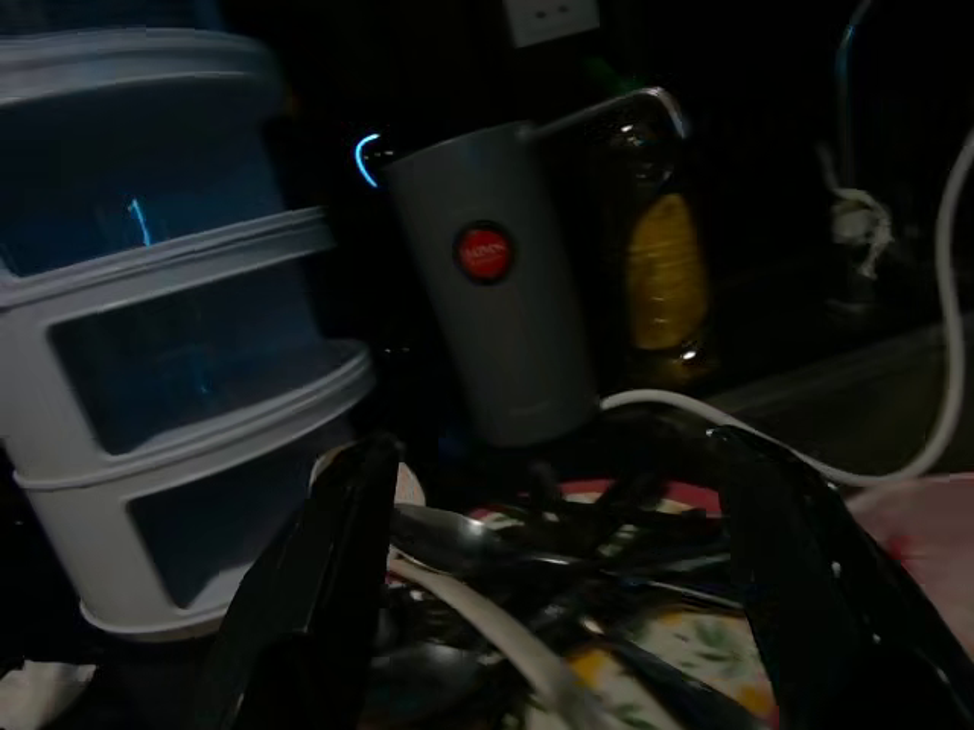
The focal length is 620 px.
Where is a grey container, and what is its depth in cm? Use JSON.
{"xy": [472, 198], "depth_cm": 43.7}
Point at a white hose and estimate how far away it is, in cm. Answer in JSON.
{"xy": [951, 304], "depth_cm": 55.0}
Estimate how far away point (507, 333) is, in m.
0.47
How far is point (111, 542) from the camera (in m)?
0.34
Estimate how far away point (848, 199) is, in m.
0.58
